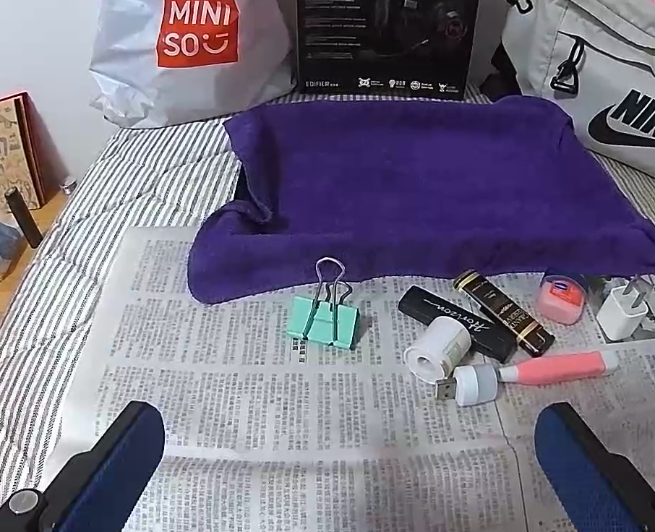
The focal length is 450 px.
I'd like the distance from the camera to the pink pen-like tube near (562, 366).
Approx. 246 mm
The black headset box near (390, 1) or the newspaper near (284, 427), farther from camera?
The black headset box
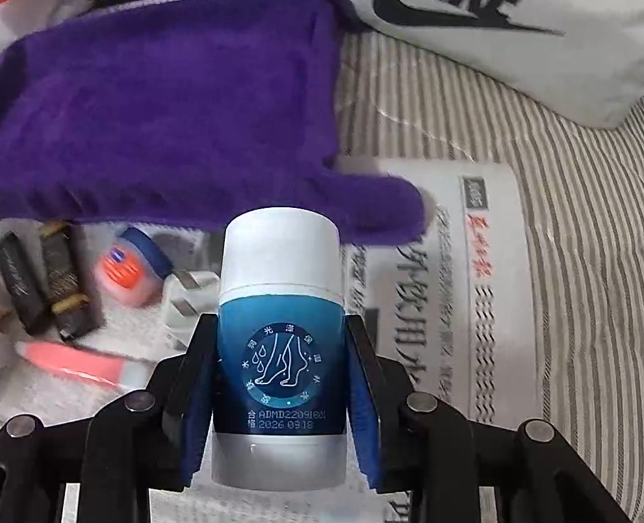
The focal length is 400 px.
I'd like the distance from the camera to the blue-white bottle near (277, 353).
Approx. 96 mm
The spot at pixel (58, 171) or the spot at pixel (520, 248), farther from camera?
The spot at pixel (58, 171)
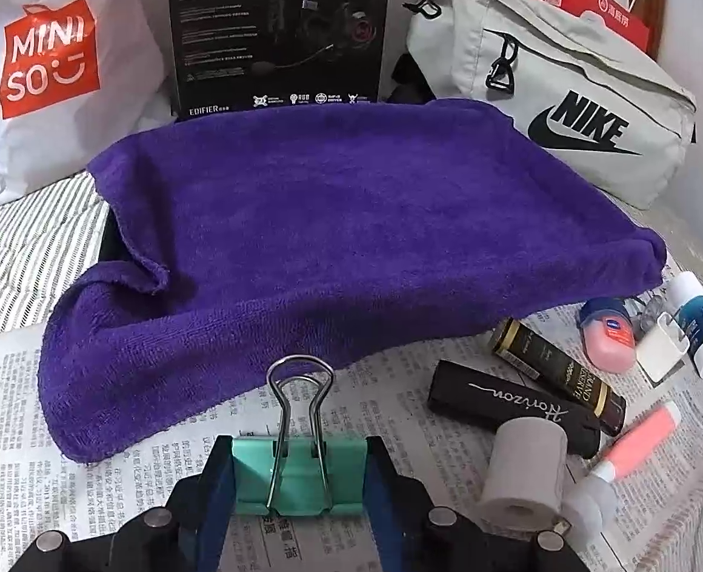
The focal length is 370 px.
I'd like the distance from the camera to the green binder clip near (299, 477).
Approx. 98 mm
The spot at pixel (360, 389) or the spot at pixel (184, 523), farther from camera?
The spot at pixel (360, 389)
